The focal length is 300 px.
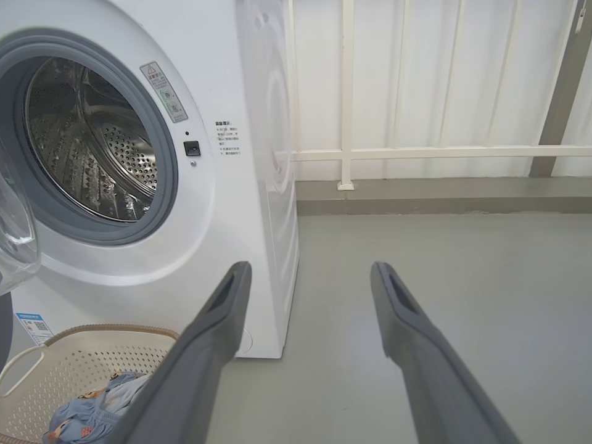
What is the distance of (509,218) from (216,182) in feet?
3.61

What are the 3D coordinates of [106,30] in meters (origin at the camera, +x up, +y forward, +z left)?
(0.234, 0.365, 0.231)

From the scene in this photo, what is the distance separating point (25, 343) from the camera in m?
0.69

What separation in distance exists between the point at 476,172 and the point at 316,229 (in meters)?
0.76

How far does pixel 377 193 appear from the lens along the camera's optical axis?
122.4 centimetres

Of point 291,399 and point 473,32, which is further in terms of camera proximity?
point 473,32

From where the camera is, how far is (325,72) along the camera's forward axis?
109.6 centimetres

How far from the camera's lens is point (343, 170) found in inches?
48.15

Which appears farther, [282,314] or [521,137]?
[521,137]

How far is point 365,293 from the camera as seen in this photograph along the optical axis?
0.79 meters

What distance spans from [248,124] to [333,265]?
0.60m

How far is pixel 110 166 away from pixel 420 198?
1008 mm

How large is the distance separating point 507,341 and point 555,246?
18.98 inches

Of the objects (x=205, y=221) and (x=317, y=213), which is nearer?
(x=205, y=221)

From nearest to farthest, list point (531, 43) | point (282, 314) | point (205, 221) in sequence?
point (205, 221) < point (282, 314) < point (531, 43)

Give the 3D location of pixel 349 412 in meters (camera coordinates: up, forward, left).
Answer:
(-0.324, 0.519, -0.090)

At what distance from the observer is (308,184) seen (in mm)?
1299

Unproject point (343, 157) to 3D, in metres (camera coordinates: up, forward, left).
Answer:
(0.253, 1.201, -0.184)

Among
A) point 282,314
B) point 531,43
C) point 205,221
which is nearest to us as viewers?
point 205,221

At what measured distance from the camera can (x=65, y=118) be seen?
1.893 feet

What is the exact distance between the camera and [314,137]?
3.979ft

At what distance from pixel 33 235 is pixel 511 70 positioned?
54.47 inches

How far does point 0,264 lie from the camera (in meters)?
0.34
